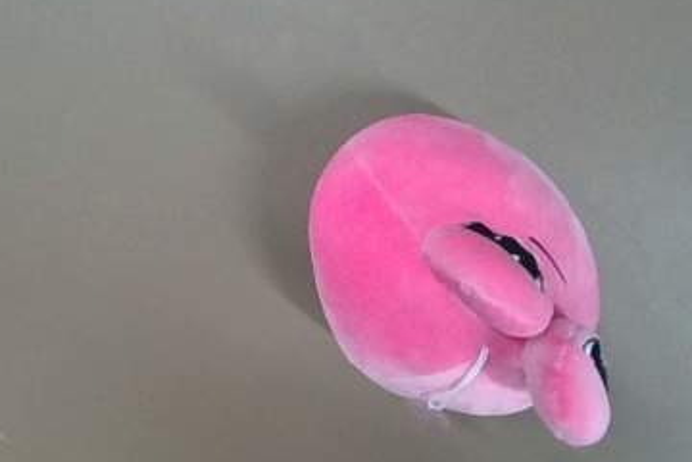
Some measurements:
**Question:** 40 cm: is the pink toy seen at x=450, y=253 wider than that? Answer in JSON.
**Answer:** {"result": false}

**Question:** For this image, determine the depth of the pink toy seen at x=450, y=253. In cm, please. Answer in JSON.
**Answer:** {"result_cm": 32.5}

